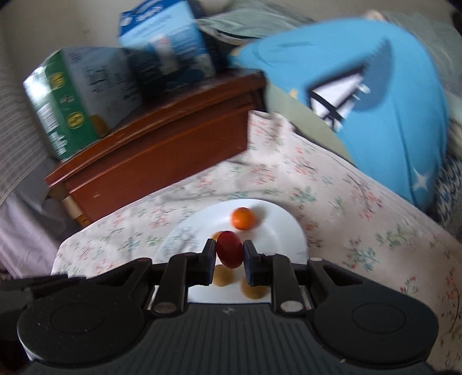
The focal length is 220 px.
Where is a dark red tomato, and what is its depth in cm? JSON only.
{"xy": [230, 250], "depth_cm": 13.8}
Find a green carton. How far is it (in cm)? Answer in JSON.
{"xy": [82, 90], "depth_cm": 28.6}
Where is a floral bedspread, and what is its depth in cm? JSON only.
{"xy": [358, 226], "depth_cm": 20.2}
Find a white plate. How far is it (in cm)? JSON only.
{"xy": [278, 232], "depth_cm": 26.5}
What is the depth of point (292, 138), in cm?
28.5
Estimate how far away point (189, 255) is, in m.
0.106
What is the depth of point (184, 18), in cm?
39.0
